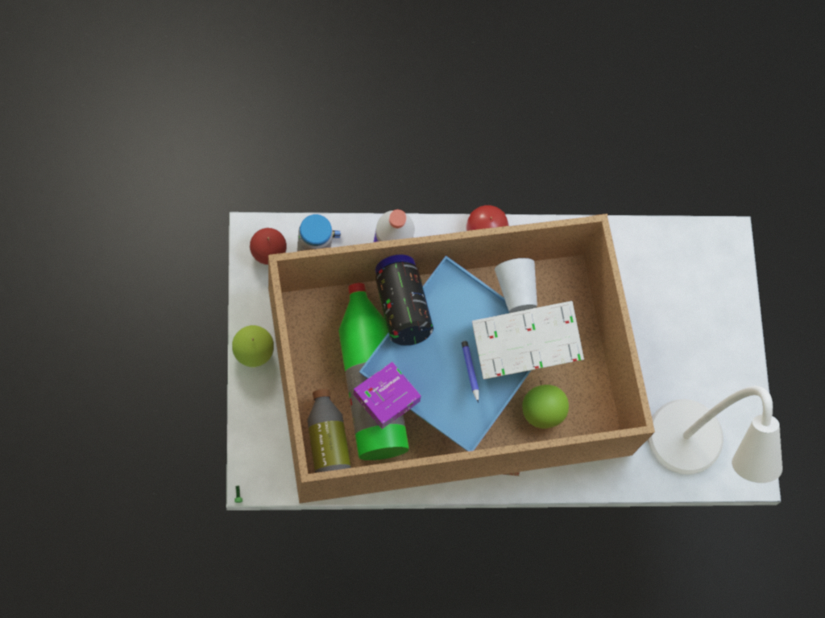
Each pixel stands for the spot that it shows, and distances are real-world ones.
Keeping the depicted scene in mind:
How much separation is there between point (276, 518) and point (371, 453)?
738mm

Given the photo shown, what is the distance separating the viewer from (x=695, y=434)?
276.4 centimetres

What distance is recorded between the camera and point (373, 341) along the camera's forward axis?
8.820ft

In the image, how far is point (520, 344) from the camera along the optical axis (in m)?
2.614

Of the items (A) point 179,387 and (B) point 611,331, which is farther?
(A) point 179,387

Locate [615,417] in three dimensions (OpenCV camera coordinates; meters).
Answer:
(0.364, 0.195, 2.776)

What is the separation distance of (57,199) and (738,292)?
1.569 m

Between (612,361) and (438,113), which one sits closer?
(612,361)

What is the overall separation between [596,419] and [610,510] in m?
0.684

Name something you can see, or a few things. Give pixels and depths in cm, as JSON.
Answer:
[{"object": "marker", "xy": [470, 369], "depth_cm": 264.5}, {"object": "cup", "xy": [518, 284], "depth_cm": 265.1}]

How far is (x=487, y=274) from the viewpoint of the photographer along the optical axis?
2842mm

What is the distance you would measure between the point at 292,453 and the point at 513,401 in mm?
409

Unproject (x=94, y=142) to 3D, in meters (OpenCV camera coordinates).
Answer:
(-0.735, -0.387, 3.571)

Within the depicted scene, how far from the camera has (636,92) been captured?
12.284ft

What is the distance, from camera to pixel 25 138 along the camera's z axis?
140.04 inches

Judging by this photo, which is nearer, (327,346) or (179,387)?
(327,346)

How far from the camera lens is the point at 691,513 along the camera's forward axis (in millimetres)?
3416

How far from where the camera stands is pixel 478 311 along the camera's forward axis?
2.699m
